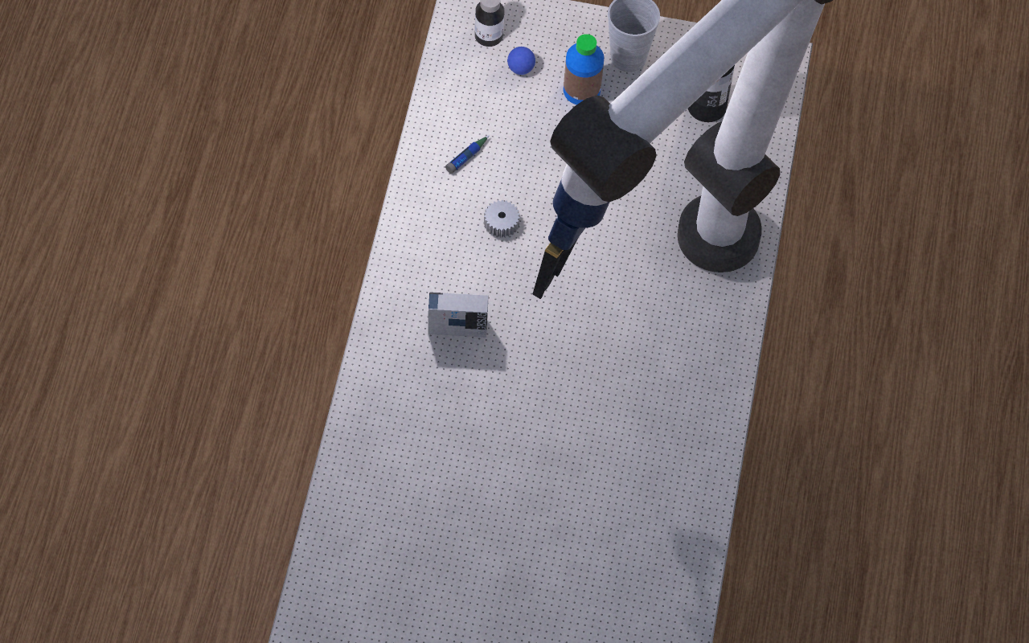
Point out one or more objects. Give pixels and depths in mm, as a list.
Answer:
- bottle [583, 70]: 3796 mm
- gear [502, 219]: 3741 mm

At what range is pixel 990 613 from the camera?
4.158 metres

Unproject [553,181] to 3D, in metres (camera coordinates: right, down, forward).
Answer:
(0.058, -0.209, 3.802)

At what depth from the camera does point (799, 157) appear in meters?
4.587

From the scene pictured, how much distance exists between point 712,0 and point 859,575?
3.871 feet

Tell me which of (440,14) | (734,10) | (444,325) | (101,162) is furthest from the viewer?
(101,162)

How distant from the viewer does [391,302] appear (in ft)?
12.103

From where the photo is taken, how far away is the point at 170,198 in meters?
4.498

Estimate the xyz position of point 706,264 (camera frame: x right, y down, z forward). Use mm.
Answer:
(279, -82, 3718)

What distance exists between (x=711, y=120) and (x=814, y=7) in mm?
585

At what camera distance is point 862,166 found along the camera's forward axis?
15.035ft

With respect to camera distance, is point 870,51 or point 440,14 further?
point 870,51

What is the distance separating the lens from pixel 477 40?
12.860 ft

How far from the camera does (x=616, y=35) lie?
382.4 cm

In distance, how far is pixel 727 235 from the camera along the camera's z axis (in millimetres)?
3690

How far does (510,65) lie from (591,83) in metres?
0.135

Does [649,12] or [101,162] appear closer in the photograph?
[649,12]

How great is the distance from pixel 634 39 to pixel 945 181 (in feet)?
3.204
